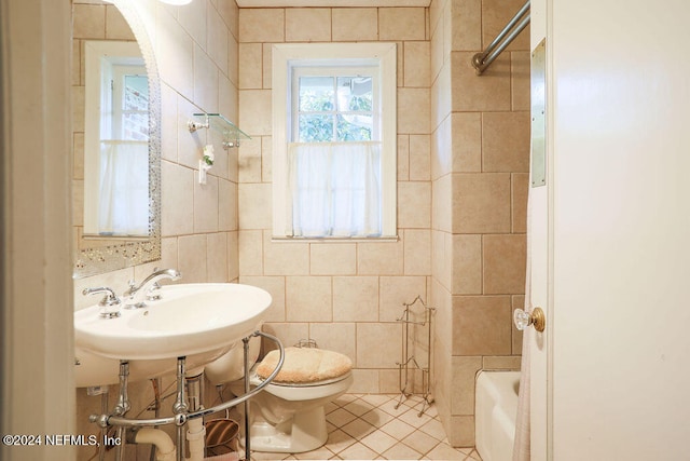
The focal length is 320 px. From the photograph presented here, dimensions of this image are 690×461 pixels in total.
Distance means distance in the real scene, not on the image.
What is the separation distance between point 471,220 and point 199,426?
4.67ft

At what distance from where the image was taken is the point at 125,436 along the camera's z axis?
38.2 inches

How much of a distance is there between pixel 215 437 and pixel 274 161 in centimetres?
154

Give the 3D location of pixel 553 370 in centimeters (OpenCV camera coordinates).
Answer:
(44, 30, 68)

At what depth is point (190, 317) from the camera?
1.12m

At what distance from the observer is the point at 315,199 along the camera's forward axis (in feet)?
6.93

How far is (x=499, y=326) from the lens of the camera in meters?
1.62

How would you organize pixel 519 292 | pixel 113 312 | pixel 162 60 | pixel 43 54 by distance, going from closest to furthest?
pixel 43 54, pixel 113 312, pixel 162 60, pixel 519 292

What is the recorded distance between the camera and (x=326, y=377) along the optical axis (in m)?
1.52

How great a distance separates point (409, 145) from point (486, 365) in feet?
4.46

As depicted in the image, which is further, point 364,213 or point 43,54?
point 364,213

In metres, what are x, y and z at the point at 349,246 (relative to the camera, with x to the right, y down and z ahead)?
(0.03, 0.11, 2.12)

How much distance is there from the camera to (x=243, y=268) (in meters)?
2.13

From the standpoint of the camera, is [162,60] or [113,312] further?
[162,60]

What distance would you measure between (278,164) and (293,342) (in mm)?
1178

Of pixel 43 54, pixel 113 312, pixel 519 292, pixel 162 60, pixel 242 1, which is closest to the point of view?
pixel 43 54

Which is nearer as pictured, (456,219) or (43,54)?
(43,54)

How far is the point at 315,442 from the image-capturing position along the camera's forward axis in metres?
1.61

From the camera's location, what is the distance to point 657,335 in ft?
1.43

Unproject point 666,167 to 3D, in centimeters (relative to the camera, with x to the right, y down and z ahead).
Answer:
(43, -8, 42)

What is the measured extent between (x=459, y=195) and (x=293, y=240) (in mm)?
1073

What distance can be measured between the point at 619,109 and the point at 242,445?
1.93 meters

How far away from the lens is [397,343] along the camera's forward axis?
2113 mm
